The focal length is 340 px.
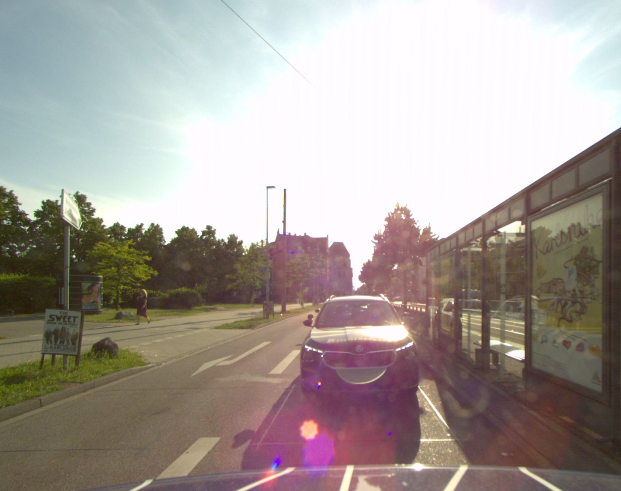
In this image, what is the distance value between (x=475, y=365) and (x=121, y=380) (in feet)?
22.7

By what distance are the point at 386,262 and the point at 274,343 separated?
7.53 m

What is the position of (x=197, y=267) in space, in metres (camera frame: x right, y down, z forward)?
(-16.86, 3.73, 54.19)

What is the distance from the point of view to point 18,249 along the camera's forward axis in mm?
46247

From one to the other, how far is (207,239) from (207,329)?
44305mm

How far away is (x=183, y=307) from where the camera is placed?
36.0m

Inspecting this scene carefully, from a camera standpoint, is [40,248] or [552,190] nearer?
[552,190]

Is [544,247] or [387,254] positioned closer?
[544,247]

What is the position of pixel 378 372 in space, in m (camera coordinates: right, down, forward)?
(0.93, 1.70, 4.25)

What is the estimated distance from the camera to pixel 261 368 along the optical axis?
7.78 meters

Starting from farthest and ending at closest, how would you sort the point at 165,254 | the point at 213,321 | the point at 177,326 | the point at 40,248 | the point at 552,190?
1. the point at 165,254
2. the point at 40,248
3. the point at 213,321
4. the point at 177,326
5. the point at 552,190

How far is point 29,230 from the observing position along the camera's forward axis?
46041 millimetres

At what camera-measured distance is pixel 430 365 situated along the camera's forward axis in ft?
21.9

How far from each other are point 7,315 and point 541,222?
31097 millimetres

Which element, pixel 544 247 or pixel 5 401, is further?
pixel 5 401

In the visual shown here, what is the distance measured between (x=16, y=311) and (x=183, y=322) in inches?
573

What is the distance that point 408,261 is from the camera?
16564 millimetres

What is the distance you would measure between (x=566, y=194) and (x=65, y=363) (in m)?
10.00

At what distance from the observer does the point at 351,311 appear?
586 centimetres

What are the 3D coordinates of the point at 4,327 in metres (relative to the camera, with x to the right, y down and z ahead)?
(-14.14, 4.00, 17.20)

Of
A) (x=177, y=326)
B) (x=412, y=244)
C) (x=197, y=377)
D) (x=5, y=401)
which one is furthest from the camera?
(x=177, y=326)

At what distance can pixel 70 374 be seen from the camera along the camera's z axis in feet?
22.2

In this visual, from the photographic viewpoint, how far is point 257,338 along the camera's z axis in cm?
1341
